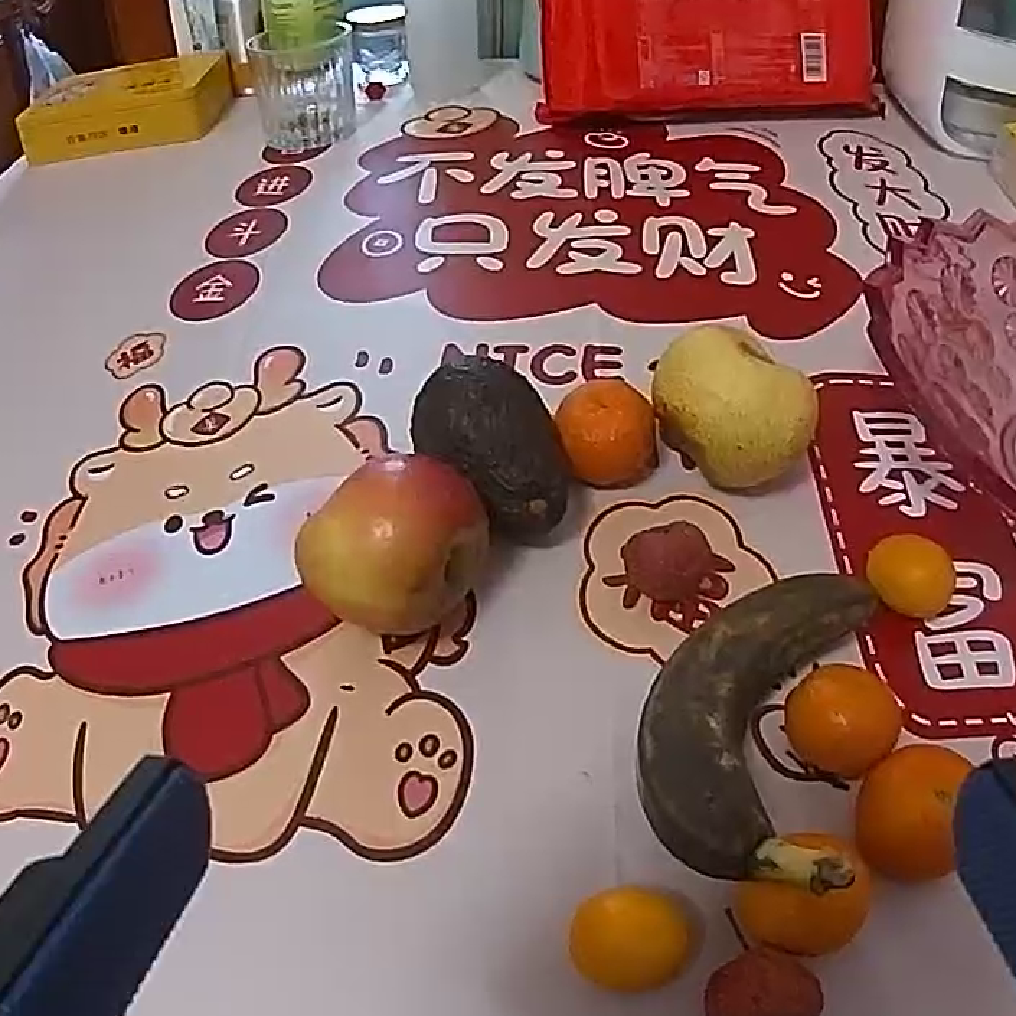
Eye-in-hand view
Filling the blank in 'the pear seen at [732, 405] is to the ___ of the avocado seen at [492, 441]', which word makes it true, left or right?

right

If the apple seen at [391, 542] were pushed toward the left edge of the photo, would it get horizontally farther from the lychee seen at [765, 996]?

yes

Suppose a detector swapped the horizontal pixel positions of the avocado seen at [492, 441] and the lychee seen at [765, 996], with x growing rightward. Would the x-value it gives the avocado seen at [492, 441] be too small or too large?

too large

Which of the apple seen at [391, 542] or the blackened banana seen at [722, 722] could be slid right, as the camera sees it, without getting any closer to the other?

the blackened banana

